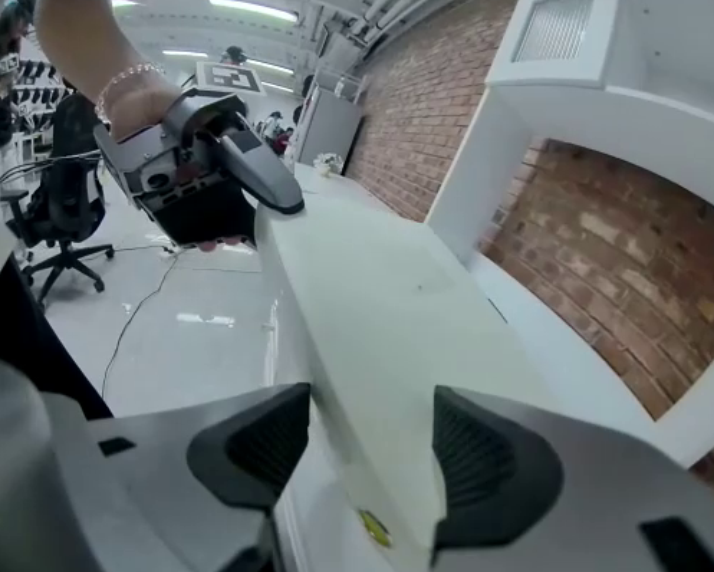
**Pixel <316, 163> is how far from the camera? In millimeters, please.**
In this image, the depth of pixel <316, 163> is roughly 1452 mm.

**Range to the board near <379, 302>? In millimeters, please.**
The board near <379, 302> sits 119 mm from the camera.

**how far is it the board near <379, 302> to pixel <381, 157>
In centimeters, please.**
In the real scene, the board near <379, 302> and pixel <381, 157> are separated by 177.9 cm, point to point.

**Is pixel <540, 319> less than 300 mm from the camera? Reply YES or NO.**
NO

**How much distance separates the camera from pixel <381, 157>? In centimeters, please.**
From the viewpoint of this photo, pixel <381, 157> is 156.1 cm away.

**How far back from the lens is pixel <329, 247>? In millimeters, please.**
The distance from the camera to pixel <329, 247> is 151 mm.

